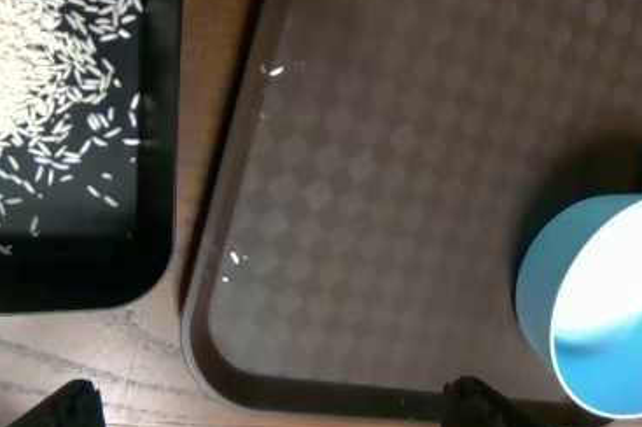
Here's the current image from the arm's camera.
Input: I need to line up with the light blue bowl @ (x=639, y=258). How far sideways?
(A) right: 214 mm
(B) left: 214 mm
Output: A
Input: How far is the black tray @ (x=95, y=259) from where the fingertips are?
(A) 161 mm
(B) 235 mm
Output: A
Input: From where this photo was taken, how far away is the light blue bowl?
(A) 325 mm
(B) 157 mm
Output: A
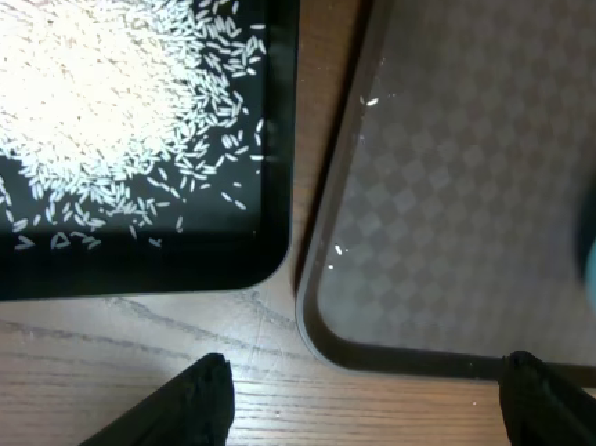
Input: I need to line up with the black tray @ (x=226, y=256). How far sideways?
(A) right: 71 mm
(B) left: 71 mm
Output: B
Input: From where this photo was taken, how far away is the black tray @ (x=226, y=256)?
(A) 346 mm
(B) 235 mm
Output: B
